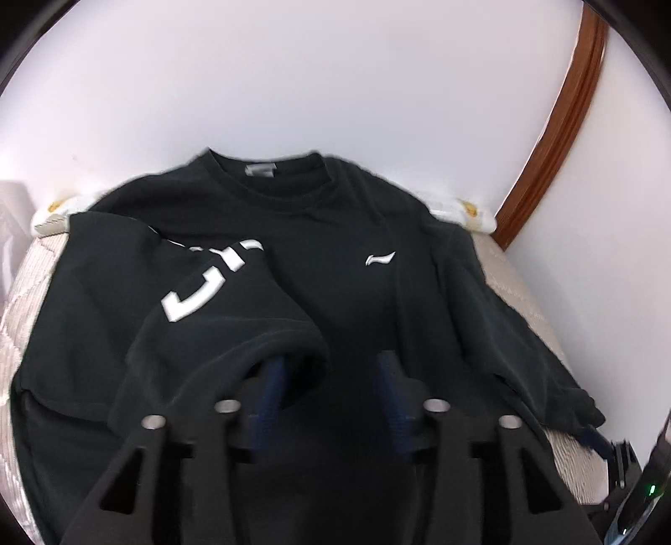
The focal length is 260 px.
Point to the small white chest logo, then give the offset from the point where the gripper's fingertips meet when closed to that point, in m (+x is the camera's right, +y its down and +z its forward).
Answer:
[380,259], offset (0.057, -0.074, 0.174)

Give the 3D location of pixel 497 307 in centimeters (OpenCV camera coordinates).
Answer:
(21.7, 2.0, 29.0)

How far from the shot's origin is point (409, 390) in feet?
0.268

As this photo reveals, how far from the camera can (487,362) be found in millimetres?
221

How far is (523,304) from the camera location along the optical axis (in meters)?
0.379

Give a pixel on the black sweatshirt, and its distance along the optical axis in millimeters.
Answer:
[357,302], 254 millimeters

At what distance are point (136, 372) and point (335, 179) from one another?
32.9 centimetres

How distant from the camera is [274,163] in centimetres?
31.5

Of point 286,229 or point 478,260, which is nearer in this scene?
point 286,229

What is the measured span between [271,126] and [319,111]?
74 millimetres

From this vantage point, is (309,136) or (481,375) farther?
(309,136)

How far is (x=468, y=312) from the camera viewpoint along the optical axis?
0.258m

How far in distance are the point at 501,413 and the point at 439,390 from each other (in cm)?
8.4

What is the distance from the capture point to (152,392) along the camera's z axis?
0.142m

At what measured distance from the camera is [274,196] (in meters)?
0.320

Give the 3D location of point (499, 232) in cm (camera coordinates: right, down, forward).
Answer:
(43.9, -15.6, 56.3)

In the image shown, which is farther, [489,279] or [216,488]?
[489,279]

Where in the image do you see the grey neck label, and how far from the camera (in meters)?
(260, 170), 0.307 meters

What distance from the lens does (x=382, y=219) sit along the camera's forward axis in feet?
1.180

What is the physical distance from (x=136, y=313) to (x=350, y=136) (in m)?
0.373

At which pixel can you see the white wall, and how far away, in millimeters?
[336, 84], 279 millimeters
